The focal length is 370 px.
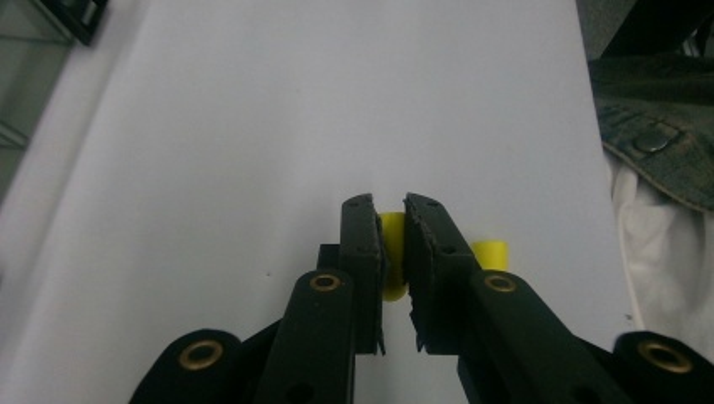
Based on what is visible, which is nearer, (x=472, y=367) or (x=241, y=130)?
(x=472, y=367)

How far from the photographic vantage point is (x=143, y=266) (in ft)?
0.418

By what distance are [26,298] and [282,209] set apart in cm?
8.9

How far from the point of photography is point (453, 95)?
159mm

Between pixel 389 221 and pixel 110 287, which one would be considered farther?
pixel 110 287

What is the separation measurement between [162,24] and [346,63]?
8.3cm

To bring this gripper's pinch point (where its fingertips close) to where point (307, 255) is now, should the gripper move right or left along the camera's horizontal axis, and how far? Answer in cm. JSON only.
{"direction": "left", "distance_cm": 2.8}

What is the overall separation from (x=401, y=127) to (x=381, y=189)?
29 mm

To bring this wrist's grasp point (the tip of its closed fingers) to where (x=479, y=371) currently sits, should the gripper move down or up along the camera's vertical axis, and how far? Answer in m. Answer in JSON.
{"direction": "down", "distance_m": 0.023}

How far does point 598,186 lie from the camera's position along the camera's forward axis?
0.486 ft

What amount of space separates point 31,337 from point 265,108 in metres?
0.112

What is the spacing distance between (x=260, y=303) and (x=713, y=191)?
29.5 centimetres

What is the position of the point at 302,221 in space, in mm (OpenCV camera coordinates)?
(-20, 7, 136)

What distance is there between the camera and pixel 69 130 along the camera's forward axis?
5.56 inches

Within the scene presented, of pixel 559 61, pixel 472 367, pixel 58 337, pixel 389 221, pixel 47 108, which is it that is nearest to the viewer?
pixel 472 367

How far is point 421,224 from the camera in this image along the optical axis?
0.277 ft

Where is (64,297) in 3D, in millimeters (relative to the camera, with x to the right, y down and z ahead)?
(-99, 32, 122)

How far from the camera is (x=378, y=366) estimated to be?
0.122m

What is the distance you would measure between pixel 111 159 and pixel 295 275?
0.084 meters

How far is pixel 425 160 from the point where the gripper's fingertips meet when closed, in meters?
0.046

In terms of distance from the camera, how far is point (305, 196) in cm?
14.0

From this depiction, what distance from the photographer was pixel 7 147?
0.128 meters

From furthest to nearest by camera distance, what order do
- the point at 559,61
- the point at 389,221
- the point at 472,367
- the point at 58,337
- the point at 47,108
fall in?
the point at 559,61 > the point at 47,108 > the point at 58,337 > the point at 389,221 > the point at 472,367

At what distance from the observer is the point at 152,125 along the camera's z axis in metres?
0.145

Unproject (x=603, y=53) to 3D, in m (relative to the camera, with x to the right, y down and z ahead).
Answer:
(0.275, -0.167, 0.404)

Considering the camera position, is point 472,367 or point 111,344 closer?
point 472,367

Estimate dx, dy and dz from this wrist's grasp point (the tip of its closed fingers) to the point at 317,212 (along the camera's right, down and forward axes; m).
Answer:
(-0.025, -0.003, 0.024)
